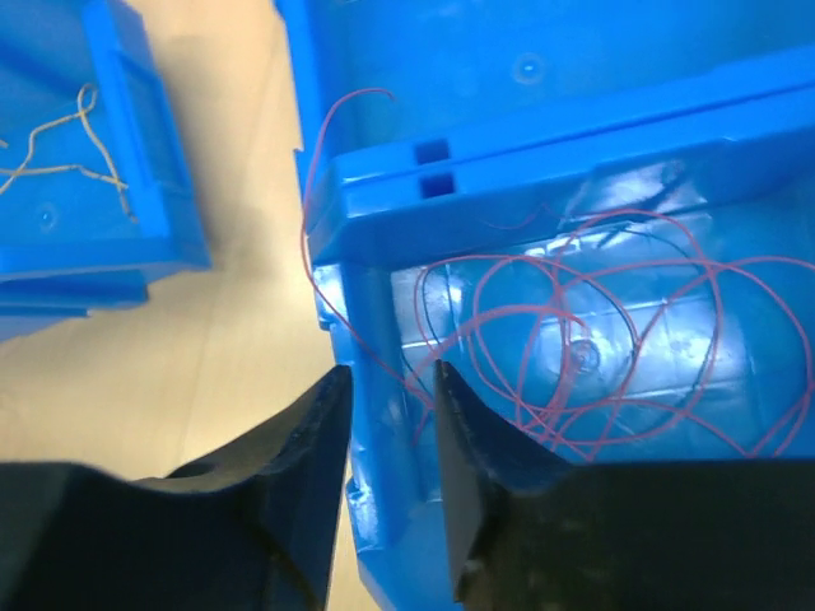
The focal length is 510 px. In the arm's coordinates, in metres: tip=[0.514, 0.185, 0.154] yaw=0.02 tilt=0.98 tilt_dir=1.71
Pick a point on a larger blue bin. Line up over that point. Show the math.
Larger blue bin: pixel (578, 107)
Going straight down, the gripper lands at: (442, 365)
Gap right in the image ≈ 0.059 m
Gap up in the image ≈ 0.081 m
Image right, in the arm's axes = (cos(yaw), sin(yaw)) = (cos(0.02), sin(0.02)) = (1.000, 0.020)
Image up, in the arm's axes = (-sin(yaw), cos(yaw)) = (-0.020, 1.000)
Move = gap right × image right + gap up × image up = 0.059 × (1.000, 0.020) + 0.081 × (-0.020, 1.000) = (0.057, 0.082) m
Target = tip + move = (0.514, 0.185) + (0.057, 0.082) = (0.571, 0.267) m
Length of the move = √(0.057² + 0.082²) = 0.100 m
Lined up before the move (within 0.02 m)? 0.100 ≥ 0.02, so no
